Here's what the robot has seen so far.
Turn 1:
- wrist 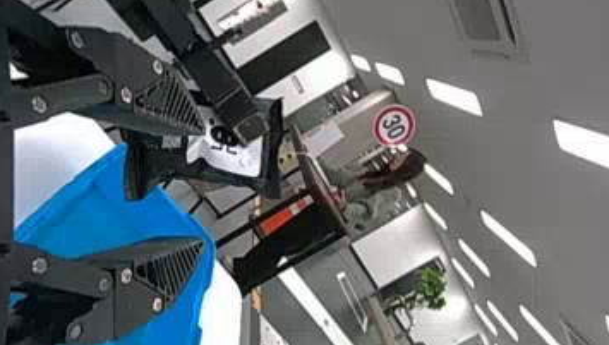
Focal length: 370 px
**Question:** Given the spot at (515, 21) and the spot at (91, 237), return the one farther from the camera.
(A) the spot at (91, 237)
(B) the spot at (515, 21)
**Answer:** (B) the spot at (515, 21)

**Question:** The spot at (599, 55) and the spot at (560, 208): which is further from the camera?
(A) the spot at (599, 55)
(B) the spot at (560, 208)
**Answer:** (B) the spot at (560, 208)

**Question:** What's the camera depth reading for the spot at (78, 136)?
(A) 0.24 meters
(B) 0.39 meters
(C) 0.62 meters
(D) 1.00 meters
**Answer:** (C) 0.62 meters

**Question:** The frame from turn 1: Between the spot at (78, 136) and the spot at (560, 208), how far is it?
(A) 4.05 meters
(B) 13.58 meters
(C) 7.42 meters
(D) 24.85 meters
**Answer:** (A) 4.05 meters

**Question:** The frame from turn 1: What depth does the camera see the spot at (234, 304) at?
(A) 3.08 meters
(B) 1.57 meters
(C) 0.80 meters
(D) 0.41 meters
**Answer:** (C) 0.80 meters

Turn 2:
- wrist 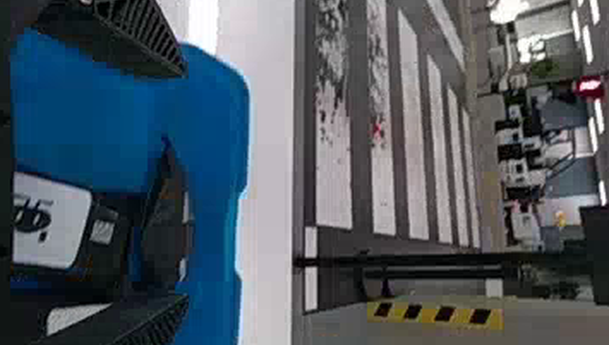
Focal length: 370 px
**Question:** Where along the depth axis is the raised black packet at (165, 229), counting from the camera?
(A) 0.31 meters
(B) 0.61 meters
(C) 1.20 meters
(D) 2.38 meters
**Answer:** (A) 0.31 meters

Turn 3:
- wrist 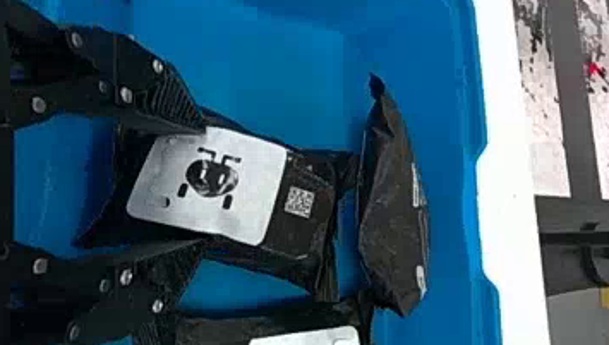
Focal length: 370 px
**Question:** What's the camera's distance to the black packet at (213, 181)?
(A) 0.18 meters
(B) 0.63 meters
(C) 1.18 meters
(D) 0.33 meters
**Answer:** (A) 0.18 meters

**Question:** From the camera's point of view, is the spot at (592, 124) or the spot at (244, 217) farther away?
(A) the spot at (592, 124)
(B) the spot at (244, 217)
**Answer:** (A) the spot at (592, 124)

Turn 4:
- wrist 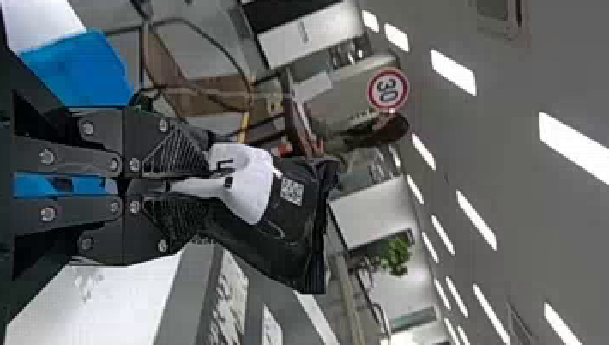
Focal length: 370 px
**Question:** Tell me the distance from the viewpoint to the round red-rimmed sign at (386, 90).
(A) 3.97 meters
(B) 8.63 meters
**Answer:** (A) 3.97 meters

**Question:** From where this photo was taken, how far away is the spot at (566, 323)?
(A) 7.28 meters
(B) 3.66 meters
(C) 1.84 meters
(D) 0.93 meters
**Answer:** (B) 3.66 meters

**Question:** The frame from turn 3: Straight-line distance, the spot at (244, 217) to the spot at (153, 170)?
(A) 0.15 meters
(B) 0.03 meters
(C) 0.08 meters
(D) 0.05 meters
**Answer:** (D) 0.05 meters

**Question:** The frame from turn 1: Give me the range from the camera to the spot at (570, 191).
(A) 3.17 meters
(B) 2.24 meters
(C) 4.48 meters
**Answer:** (A) 3.17 meters

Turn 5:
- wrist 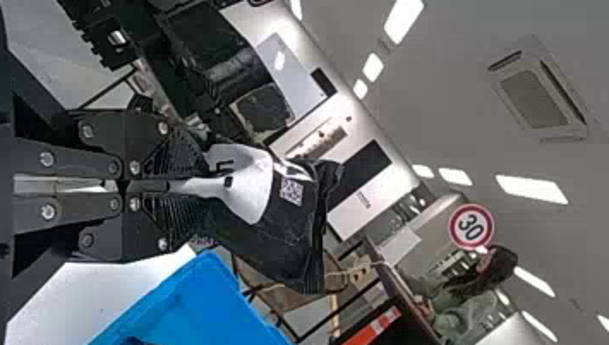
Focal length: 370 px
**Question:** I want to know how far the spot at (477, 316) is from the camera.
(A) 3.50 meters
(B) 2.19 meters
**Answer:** (B) 2.19 meters

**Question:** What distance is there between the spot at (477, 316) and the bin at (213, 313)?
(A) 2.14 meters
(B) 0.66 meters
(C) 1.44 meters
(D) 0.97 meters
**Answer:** (A) 2.14 meters

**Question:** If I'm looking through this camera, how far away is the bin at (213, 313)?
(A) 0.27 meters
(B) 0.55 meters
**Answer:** (B) 0.55 meters

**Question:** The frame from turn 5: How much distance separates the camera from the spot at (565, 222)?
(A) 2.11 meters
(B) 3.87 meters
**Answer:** (B) 3.87 meters

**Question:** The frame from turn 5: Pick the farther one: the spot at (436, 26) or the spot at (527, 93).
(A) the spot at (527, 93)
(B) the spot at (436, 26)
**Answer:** (B) the spot at (436, 26)

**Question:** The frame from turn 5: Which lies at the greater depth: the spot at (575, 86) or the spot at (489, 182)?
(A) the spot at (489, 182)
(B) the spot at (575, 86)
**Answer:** (A) the spot at (489, 182)

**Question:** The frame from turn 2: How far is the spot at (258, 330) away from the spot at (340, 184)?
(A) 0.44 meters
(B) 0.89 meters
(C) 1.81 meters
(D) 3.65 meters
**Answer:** (C) 1.81 meters

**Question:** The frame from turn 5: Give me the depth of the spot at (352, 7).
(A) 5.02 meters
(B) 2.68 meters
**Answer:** (A) 5.02 meters

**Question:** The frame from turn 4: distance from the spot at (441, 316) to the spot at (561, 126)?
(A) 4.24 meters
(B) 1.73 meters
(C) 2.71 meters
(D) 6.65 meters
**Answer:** (D) 6.65 meters

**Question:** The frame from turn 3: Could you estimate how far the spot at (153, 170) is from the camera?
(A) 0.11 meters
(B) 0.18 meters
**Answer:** (B) 0.18 meters

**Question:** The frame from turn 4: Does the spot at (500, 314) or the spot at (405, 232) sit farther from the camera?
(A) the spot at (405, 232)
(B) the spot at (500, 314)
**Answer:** (A) the spot at (405, 232)

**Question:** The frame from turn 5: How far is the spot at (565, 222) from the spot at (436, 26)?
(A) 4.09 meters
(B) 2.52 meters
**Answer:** (B) 2.52 meters

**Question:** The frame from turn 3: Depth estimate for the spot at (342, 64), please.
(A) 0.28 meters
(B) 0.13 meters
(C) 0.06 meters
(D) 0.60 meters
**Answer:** (A) 0.28 meters

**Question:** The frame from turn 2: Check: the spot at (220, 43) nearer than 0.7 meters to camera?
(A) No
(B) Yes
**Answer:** (B) Yes

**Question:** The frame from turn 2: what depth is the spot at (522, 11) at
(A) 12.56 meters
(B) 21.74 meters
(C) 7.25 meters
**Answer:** (C) 7.25 meters

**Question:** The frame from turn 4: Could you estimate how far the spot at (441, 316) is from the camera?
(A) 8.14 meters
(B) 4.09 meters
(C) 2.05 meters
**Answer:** (A) 8.14 meters

